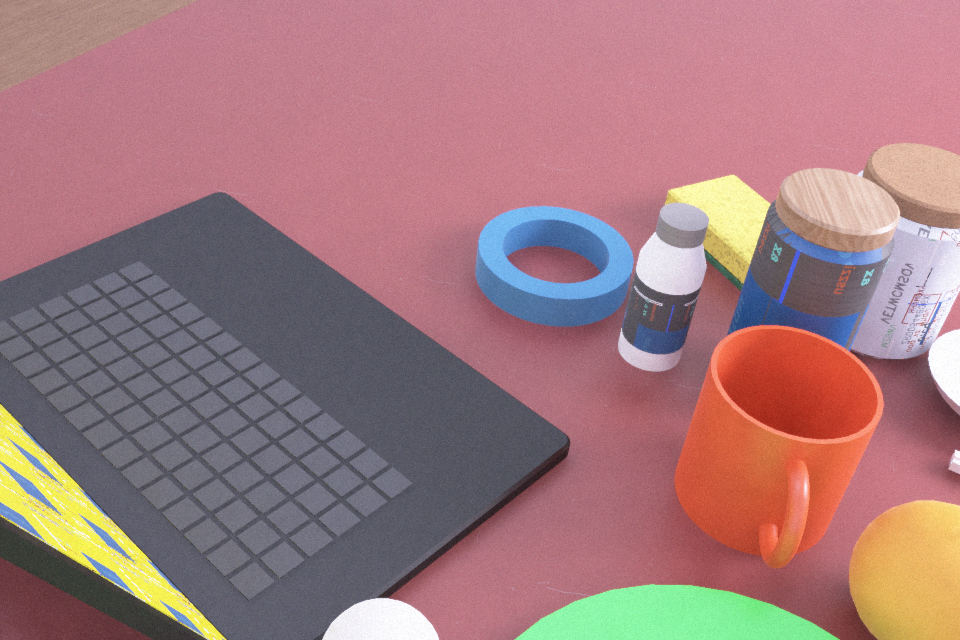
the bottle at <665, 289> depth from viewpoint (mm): 646
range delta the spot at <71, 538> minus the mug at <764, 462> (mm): -153
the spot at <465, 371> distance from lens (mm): 653
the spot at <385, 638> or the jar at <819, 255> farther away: jar at <819, 255>
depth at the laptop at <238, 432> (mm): 596
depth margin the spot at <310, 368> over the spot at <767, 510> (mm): 86
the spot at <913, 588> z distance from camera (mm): 496
